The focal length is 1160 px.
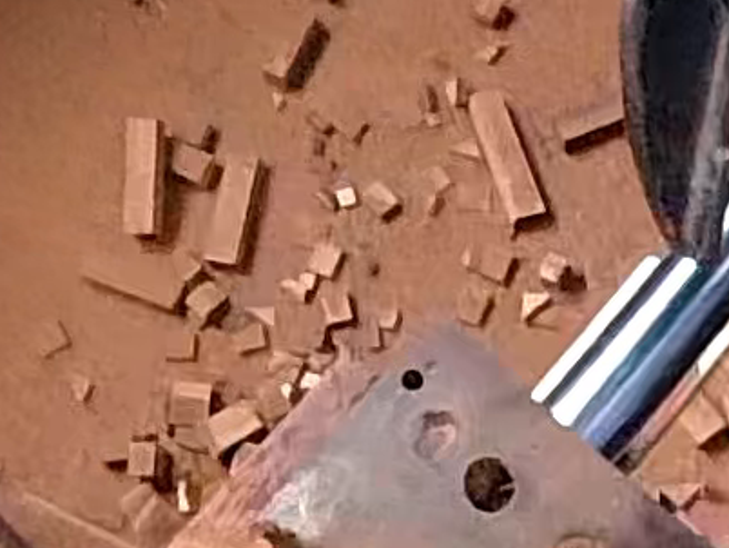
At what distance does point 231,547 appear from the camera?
0.389 m

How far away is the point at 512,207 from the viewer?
1.343m

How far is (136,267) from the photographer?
136.1 centimetres

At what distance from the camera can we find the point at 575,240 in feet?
4.300

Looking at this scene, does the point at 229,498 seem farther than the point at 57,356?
No

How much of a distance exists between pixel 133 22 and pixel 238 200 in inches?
11.17

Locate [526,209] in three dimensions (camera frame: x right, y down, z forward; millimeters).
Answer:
(188, -75, 1336)

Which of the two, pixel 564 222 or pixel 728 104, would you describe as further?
pixel 564 222

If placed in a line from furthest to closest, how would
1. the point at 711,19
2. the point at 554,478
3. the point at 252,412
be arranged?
the point at 252,412, the point at 554,478, the point at 711,19

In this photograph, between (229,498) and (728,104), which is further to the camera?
(229,498)

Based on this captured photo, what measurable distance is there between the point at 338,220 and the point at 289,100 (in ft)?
0.580

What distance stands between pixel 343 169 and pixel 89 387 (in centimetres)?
38.5

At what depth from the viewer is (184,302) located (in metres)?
1.344

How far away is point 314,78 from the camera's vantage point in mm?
1424

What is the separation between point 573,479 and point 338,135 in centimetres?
102.1

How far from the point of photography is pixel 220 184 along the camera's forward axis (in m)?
1.385

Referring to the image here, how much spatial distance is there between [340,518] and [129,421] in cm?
90.7

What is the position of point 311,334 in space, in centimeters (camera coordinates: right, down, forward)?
(-6.1, 6.7, 132.0)

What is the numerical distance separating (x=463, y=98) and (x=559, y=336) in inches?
12.44

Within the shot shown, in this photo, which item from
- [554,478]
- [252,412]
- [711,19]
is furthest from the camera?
[252,412]

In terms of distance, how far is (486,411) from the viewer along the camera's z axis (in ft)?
1.416

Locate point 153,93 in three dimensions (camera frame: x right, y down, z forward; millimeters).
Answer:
(-263, -224, 1421)

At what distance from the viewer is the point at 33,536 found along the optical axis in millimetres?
1273
